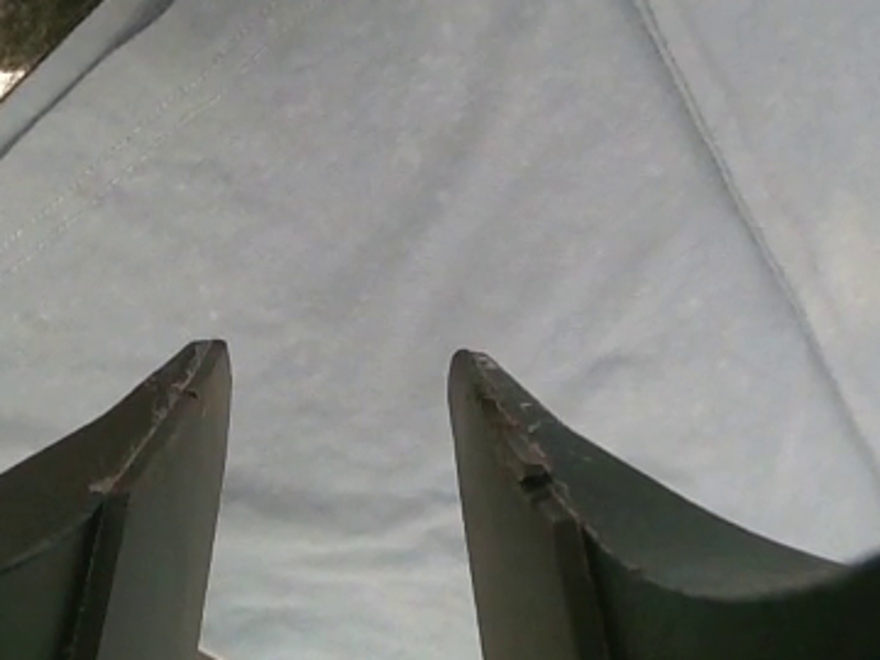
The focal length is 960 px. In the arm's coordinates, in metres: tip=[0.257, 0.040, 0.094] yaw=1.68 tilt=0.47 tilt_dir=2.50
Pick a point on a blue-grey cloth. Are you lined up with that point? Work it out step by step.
Blue-grey cloth: pixel (653, 50)
Spot straight below the gripper: (221, 152)
Error right in the picture ≈ 0.113 m
Error up in the picture ≈ 0.015 m
Picture right, in the arm's axes = (cos(yaw), sin(yaw)) = (cos(1.68), sin(1.68)) = (-0.109, 0.994)
Picture up, in the arm's axes = (-sin(yaw), cos(yaw)) = (-0.994, -0.109)
Move = error right × picture right + error up × picture up = 0.113 × (-0.109, 0.994) + 0.015 × (-0.994, -0.109) = (-0.027, 0.111) m
Target = tip + move = (0.257, 0.040) + (-0.027, 0.111) = (0.230, 0.151) m
Distance to move = √((-0.027)² + 0.111²) = 0.114 m
Lined up (within 0.02 m)? 0.114 ≥ 0.02, so no
